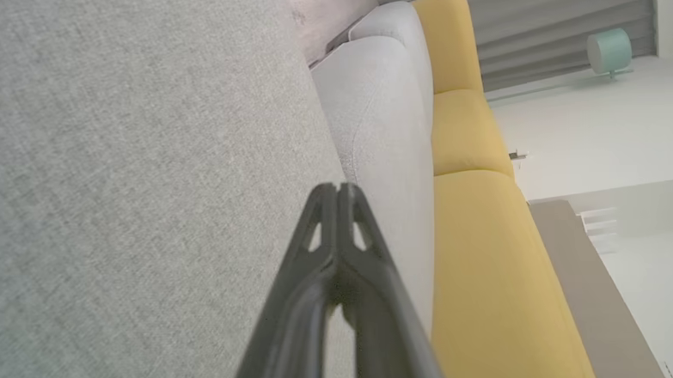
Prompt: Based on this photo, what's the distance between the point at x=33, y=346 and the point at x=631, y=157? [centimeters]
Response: 243.6

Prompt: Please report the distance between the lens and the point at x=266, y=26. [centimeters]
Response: 29.2

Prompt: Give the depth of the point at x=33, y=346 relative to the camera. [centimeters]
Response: 11.4

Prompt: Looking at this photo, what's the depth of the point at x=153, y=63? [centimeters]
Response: 17.0

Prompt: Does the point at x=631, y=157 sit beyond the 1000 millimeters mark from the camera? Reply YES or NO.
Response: YES.

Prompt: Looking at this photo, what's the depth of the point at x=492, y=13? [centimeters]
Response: 329.8

